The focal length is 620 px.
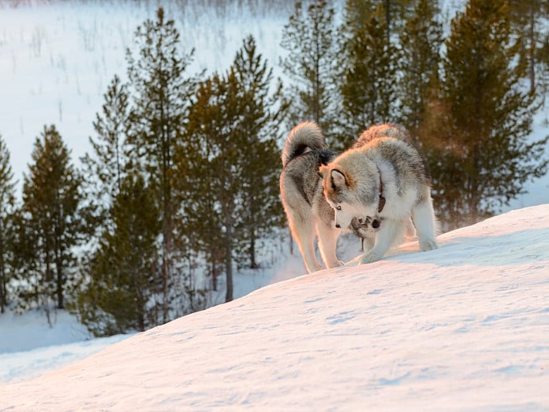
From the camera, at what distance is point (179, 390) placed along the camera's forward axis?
392 centimetres

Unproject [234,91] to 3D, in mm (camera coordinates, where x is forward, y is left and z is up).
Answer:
(27339, 1759, 5069)

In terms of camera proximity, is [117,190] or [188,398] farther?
[117,190]

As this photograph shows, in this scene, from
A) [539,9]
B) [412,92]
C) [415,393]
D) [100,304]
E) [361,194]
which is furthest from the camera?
[539,9]

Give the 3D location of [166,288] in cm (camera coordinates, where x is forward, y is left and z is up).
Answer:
(2828, 493, -377)

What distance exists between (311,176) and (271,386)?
5.00 metres

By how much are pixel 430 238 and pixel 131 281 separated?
21027mm

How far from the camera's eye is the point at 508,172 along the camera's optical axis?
2867 centimetres

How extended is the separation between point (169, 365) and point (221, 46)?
62.3 metres

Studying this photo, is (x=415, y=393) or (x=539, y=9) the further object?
(x=539, y=9)

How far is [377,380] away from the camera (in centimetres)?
354

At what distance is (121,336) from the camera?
1793 centimetres

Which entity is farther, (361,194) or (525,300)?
(361,194)

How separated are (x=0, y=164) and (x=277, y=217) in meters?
18.1

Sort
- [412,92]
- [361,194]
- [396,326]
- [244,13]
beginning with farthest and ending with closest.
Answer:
[244,13]
[412,92]
[361,194]
[396,326]

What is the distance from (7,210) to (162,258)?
11.5m

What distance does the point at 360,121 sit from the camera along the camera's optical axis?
3001 cm

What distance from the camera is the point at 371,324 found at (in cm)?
464

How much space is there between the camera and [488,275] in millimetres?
5658

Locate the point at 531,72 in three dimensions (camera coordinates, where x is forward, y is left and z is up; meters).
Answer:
(45.11, -18.67, 9.66)

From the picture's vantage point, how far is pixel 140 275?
2684 centimetres

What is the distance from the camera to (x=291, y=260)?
34.2 meters

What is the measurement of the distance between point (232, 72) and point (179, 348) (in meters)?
23.1
